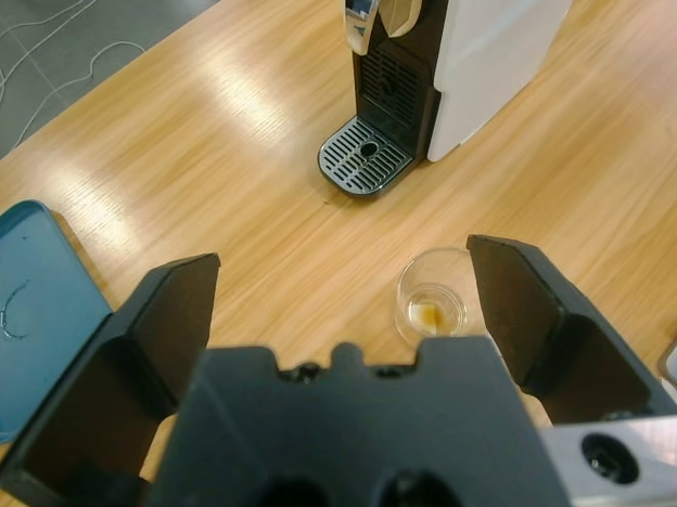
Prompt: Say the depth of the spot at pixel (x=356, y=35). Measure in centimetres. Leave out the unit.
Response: 22.3

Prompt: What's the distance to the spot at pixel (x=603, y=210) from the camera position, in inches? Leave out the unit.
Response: 12.5

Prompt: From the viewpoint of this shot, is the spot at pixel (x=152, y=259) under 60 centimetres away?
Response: yes

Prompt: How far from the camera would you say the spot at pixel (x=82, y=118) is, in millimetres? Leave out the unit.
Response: 441

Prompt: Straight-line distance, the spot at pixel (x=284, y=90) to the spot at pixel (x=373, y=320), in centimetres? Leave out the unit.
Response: 31.1

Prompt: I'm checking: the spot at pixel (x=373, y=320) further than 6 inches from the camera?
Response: yes

